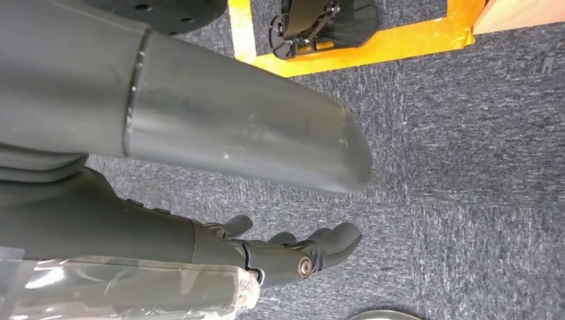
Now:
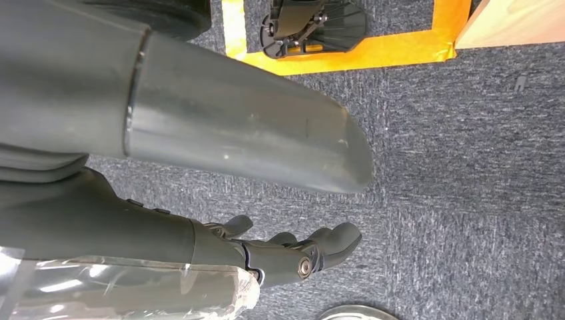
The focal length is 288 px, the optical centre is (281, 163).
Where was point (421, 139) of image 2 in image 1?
[442, 131]
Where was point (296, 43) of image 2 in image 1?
[307, 41]
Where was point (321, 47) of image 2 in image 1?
[332, 43]
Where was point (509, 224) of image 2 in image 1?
[545, 216]
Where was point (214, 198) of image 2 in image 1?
[230, 205]
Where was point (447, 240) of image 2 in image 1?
[477, 236]
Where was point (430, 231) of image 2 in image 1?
[458, 228]
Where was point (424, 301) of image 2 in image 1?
[456, 303]
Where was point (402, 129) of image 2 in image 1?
[422, 122]
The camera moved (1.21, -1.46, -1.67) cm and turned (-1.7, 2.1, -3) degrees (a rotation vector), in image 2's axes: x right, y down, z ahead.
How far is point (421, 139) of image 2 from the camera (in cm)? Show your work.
In image 1: (442, 131)
Lens distortion: small
Without the rotation = (442, 131) rotated by (1.7, -2.1, 3) degrees = (431, 131)
Shift in x = 431 − 421 = 10 px
Pixels from centre = 431 − 281 = 150 px
Depth = (focal length × move right − pixels from centre × move ahead) / shift = (288 × 1.21 − 150 × (-1.67)) / 10 = (348.48 − (-250.5)) / 10 = 598.98 / 10 = 59.9 cm
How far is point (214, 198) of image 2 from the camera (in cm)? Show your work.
In image 1: (230, 205)
Lens distortion: small
Without the rotation = (230, 205) rotated by (1.7, -2.1, 3) degrees = (217, 194)
Shift in y = 194 − 198 = -4 px, too small to triangulate
Estimated depth ≈ 86.3 cm
